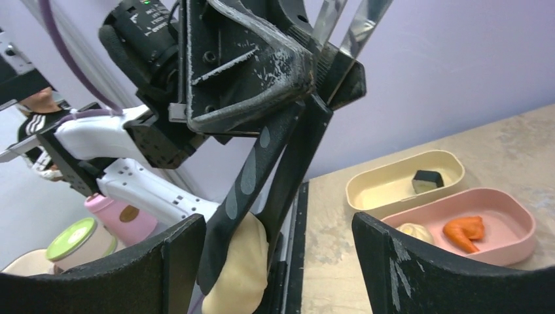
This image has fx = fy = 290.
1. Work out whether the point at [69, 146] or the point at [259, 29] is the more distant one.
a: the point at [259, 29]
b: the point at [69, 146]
b
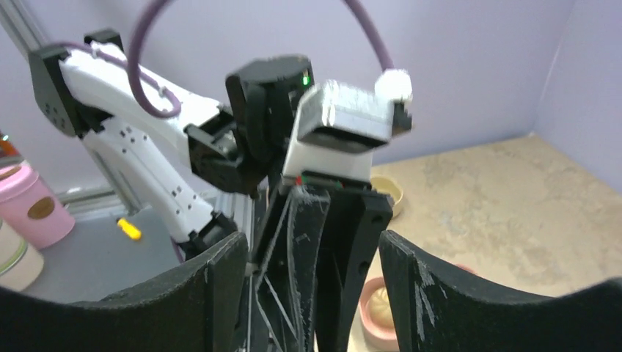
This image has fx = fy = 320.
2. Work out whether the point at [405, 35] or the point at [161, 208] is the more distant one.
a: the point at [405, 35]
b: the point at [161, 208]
a
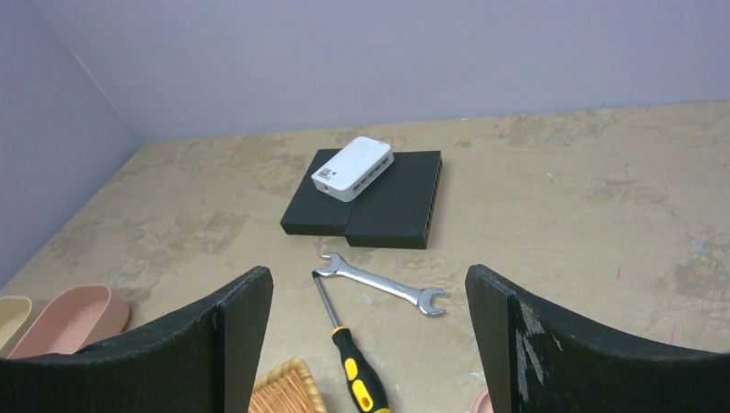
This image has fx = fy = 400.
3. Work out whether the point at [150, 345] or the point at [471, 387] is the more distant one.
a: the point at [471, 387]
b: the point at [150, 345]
a
